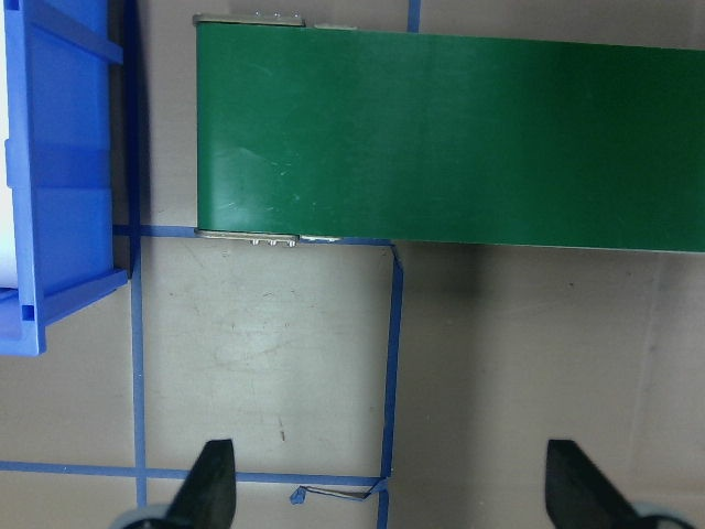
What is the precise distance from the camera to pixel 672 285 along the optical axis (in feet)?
1.554

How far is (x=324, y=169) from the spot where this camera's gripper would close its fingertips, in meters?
0.263

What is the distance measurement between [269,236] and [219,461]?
0.273 m

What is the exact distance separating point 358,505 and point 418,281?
0.233 metres

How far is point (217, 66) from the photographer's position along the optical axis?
373 millimetres

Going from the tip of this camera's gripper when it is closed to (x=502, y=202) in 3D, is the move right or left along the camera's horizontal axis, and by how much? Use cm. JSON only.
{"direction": "right", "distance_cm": 10.0}

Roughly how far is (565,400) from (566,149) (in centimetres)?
24.6

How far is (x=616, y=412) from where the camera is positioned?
494 mm

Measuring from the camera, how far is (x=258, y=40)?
37.0cm

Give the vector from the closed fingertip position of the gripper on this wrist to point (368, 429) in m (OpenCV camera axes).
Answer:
(0.000, 0.100, 0.335)

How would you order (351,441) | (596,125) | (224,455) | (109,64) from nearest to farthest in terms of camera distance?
(224,455)
(596,125)
(109,64)
(351,441)

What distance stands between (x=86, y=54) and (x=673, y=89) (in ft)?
1.455

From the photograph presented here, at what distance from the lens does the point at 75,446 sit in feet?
1.630

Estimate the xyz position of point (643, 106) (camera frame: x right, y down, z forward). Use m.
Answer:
(0.215, -0.119, 0.379)

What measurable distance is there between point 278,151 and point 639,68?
0.273 m

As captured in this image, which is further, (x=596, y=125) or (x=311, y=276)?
(x=311, y=276)

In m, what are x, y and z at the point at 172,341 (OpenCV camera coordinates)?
(-0.172, 0.070, 0.480)

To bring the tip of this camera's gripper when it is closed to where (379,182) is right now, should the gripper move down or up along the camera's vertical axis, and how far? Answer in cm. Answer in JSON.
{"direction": "up", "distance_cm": 12.1}

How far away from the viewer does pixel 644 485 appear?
507 millimetres

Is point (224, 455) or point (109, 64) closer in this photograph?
point (224, 455)

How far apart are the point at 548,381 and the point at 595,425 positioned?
67mm

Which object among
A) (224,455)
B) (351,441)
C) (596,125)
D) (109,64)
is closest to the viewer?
(224,455)

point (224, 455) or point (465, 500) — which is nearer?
point (224, 455)

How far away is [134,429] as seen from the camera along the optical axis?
0.494 meters

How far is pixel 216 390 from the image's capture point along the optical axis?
488 millimetres

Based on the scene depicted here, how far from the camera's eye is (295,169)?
0.385m

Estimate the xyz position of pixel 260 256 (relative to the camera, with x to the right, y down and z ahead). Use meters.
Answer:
(-0.087, -0.009, 0.467)
